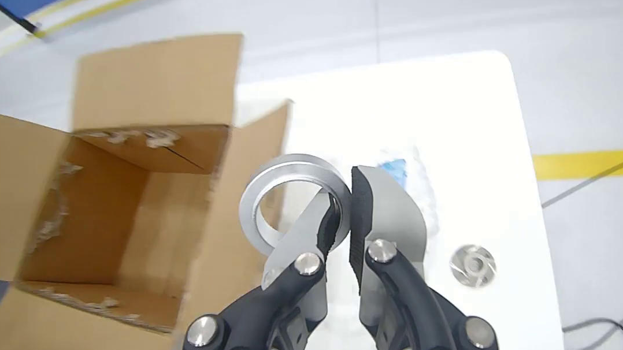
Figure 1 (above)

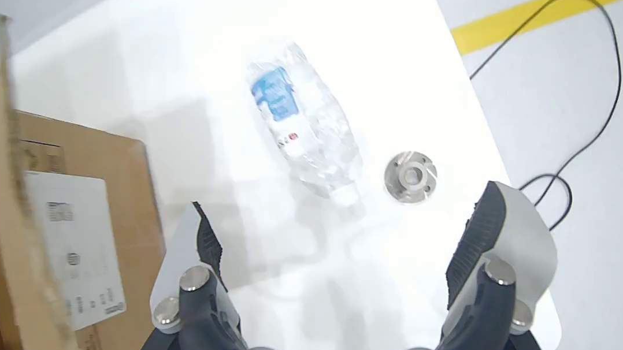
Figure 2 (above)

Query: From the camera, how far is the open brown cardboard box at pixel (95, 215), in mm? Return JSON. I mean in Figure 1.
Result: {"answer_mm": 451}
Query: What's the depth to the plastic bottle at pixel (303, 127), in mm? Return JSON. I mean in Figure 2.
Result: {"answer_mm": 275}
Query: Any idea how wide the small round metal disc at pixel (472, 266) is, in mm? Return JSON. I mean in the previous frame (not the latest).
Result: {"answer_mm": 57}
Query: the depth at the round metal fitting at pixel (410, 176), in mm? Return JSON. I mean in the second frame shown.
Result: {"answer_mm": 309}
